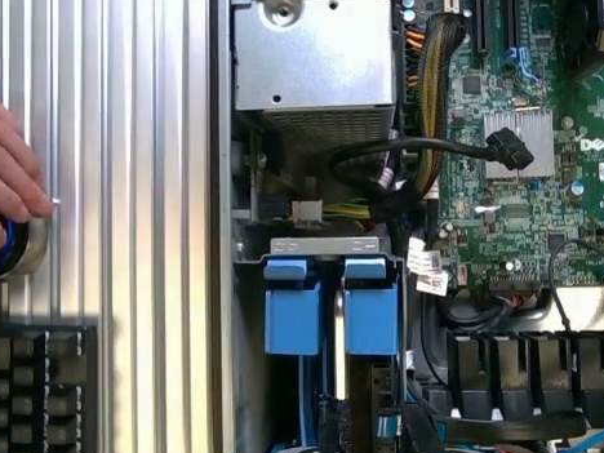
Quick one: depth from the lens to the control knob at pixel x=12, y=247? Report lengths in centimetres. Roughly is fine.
Approx. 37 centimetres
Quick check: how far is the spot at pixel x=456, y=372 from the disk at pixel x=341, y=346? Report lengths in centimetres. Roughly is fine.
Approx. 9 centimetres
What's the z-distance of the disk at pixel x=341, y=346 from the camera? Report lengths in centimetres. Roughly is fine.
Approx. 21 centimetres
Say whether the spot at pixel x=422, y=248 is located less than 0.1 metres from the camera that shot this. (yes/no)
No
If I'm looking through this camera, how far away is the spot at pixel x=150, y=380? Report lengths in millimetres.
Approx. 381 millimetres
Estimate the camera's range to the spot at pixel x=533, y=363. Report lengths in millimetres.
Approx. 255 millimetres
